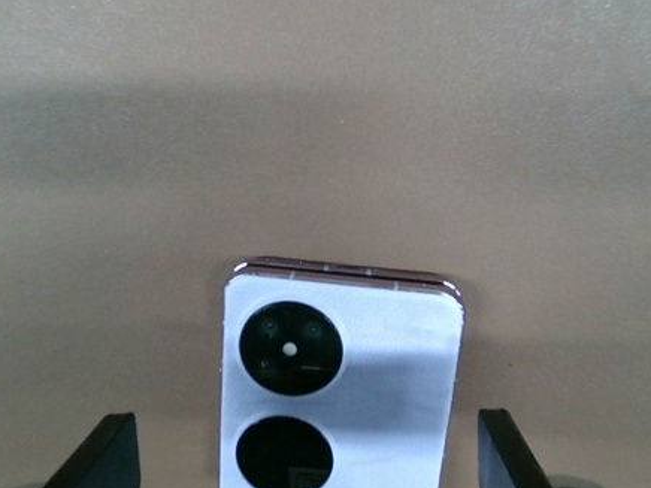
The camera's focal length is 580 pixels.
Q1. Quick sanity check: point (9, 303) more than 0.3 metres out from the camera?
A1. No

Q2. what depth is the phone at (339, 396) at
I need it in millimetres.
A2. About 180 millimetres

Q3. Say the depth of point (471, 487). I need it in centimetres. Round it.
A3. About 20 centimetres

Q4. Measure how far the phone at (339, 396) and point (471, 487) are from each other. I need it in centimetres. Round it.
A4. About 6 centimetres

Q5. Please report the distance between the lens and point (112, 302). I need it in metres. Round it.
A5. About 0.20 metres

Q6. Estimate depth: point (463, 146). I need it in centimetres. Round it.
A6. About 17 centimetres

